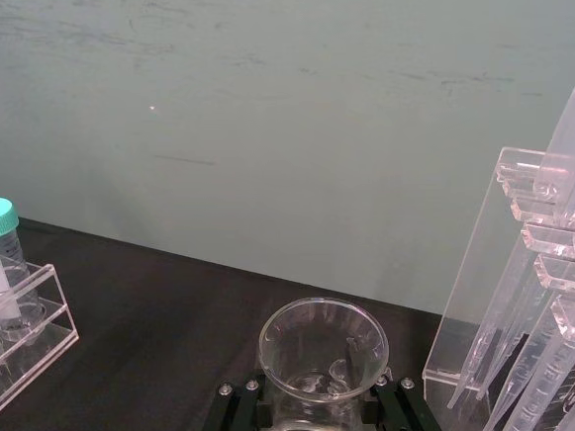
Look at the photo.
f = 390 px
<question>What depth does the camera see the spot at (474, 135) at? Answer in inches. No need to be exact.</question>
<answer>20in</answer>
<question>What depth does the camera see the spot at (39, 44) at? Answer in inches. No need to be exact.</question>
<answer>26in</answer>
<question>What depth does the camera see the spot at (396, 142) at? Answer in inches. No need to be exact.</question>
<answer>22in</answer>
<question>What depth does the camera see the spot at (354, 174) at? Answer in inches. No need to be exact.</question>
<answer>23in</answer>
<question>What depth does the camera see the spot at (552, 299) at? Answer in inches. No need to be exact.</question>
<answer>5in</answer>
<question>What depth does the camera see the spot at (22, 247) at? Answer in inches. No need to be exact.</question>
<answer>16in</answer>
